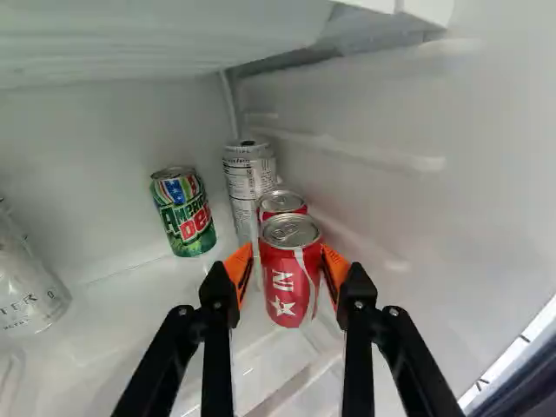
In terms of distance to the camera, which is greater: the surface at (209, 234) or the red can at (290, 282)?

the surface at (209, 234)

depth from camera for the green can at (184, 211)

26.5 cm

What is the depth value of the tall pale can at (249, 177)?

23.9 cm

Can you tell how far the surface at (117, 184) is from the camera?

26.1 cm

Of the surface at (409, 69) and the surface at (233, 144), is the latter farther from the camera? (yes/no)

yes

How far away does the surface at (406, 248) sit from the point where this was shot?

16.4 cm

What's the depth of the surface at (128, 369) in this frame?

31.6 cm

